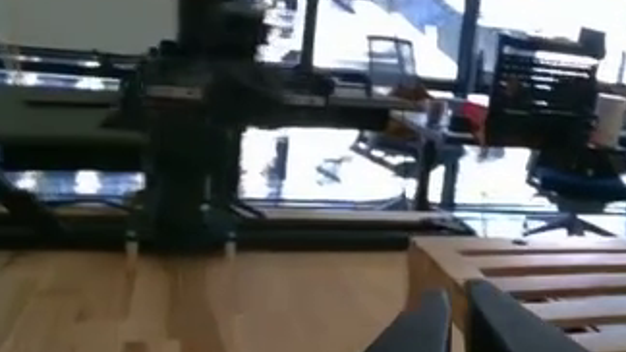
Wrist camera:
Seen from the camera, the point at 358,26 lies at a depth of 3.74 metres.
The point at 26,273 appears at a camera distance of 0.66 metres.
The point at 369,68 sits 3.78 metres from the camera.
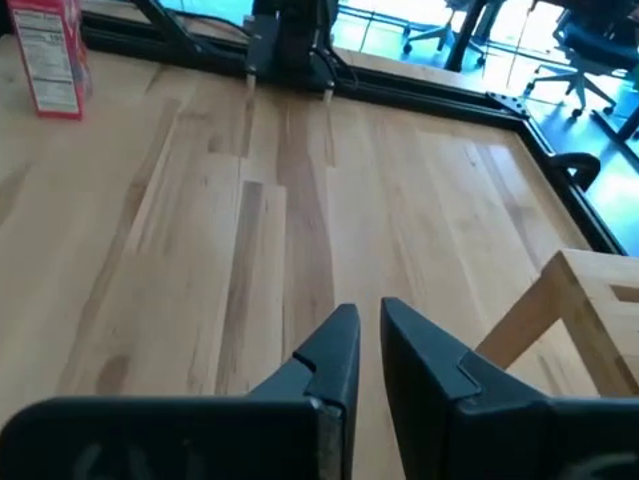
Seen from the camera, the point at 55,244 lies at a depth of 0.34 metres.
The point at 324,227 appears at a camera distance of 0.42 metres.
The point at 32,202 sits 0.37 metres from the camera.
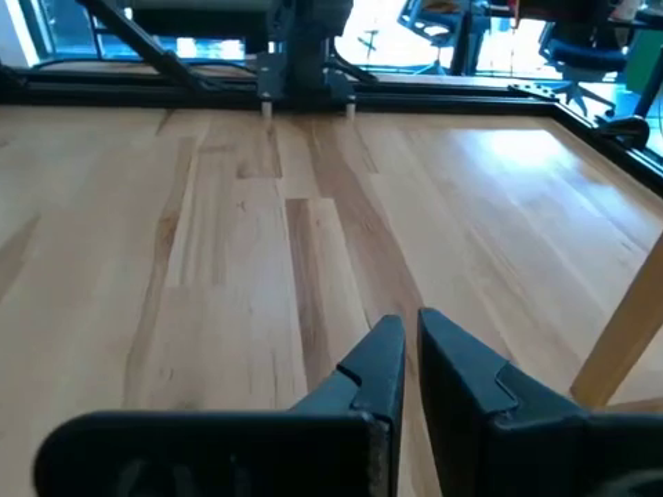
Seen from the camera, the point at 225,391 lies at a depth of 0.25 metres.
The point at 634,104 appears at a camera distance of 3.33 metres.
The point at 80,214 sits 0.38 metres from the camera.
